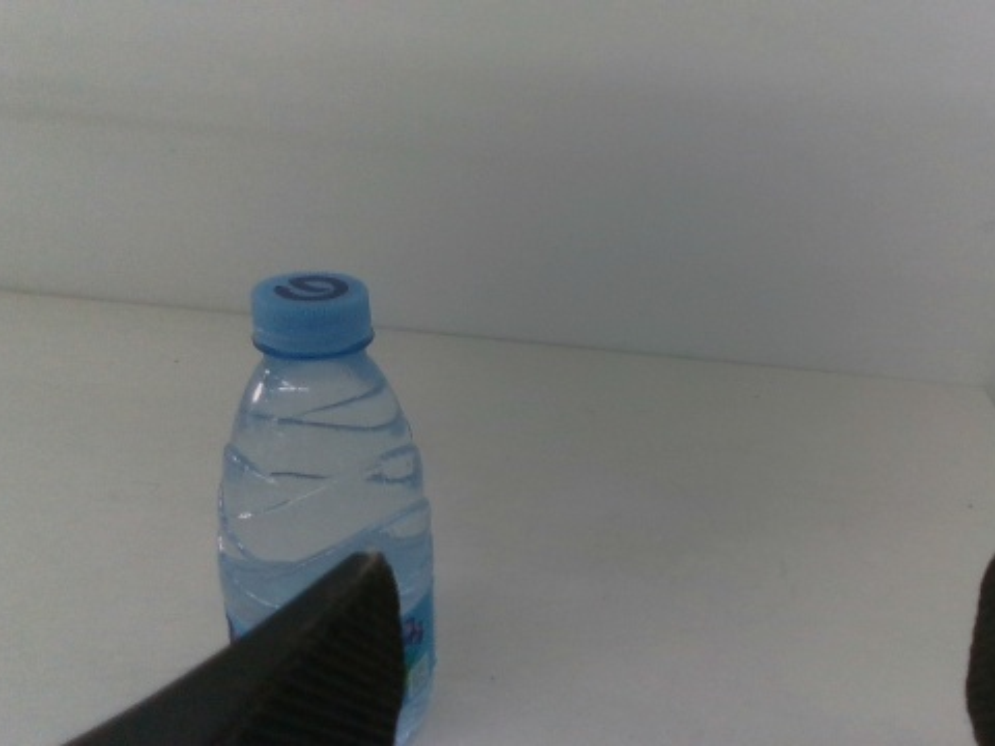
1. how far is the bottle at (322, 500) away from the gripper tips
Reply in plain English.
Around 0.183 m, I'd say.
